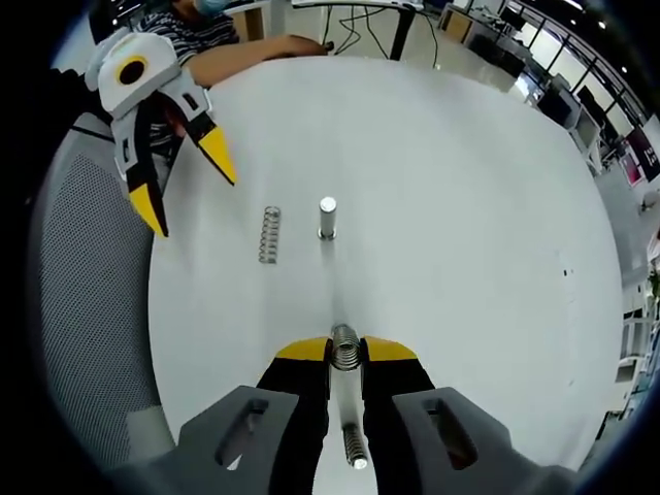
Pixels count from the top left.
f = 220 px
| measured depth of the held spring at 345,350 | 114mm |
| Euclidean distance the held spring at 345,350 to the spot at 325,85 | 363mm |
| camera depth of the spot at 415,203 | 220mm |
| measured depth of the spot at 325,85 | 287mm |
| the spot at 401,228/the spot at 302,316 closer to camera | the spot at 302,316 |
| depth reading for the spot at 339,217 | 209mm |
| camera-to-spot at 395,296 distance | 187mm |
